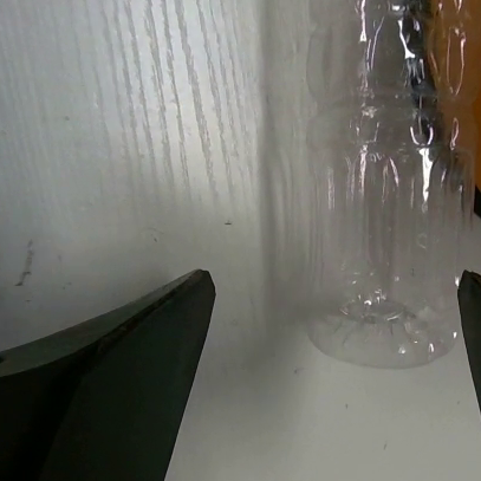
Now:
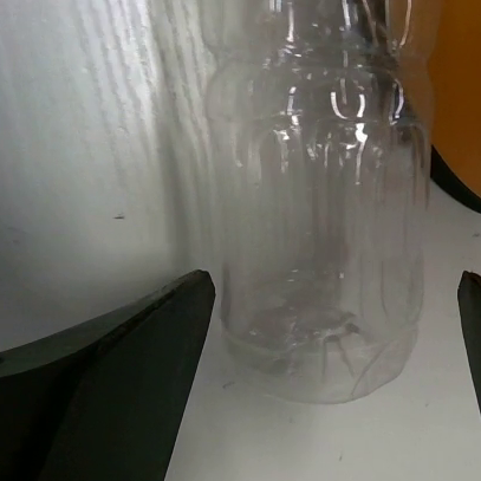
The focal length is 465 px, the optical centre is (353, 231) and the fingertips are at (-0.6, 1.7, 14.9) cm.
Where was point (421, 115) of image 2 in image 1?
[467, 145]
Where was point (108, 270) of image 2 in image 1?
[218, 263]
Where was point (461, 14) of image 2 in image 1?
out of view
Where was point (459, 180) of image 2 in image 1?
out of view
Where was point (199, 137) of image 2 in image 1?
[291, 162]
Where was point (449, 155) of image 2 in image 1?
out of view
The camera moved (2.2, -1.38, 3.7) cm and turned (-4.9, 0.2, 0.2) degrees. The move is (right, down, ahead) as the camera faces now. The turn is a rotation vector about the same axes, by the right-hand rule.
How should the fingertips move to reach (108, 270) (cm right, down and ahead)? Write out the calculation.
Same point in image 1: (218, 263)
Lens distortion: small
With the camera's turn undone = (218, 263) rotated by (4.9, -0.2, -0.2) degrees = (217, 224)
Disparity in x = 217 − 108 = 109 px
Pixels from centre = 217 − 353 = -136 px
Depth = (focal length × move right − pixels from centre × move ahead) ÷ disparity = (465 × 2.2 − (-136) × 3.7) ÷ 109 = (1023 − (-503.2)) ÷ 109 = 1526.2 ÷ 109 = 14.0 cm
Right of the camera = (x − centre x) × depth ÷ focal length = (108 − 353) × 14.0 ÷ 465 = -7.4 cm
Down from the camera = (y − centre y) × depth ÷ focal length = (270 − 231) × 14.0 ÷ 465 = 1.2 cm
Offset = (right, down, depth) − fingertips = (-7.4, 1.2, 14.0) − (-0.6, 1.7, 14.9) = (-6.8, -0.5, -0.9) cm
Between the fingers? no
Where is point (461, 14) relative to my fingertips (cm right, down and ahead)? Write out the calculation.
Same point in image 1: out of view, so can't triangulate
Depth by eye ≈ 13.4 cm
Right of the camera = (x − centre x) × depth ÷ focal length = (461 − 353) × 13.4 ÷ 465 = 3.1 cm
Down from the camera = (y − centre y) × depth ÷ focal length = (14 − 231) × 13.4 ÷ 465 = -6.3 cm
Offset = (right, down, depth) − fingertips = (3.1, -6.3, 13.4) − (-0.6, 1.7, 14.9) = (3.7, -8.0, -1.5) cm
Between the fingers? no
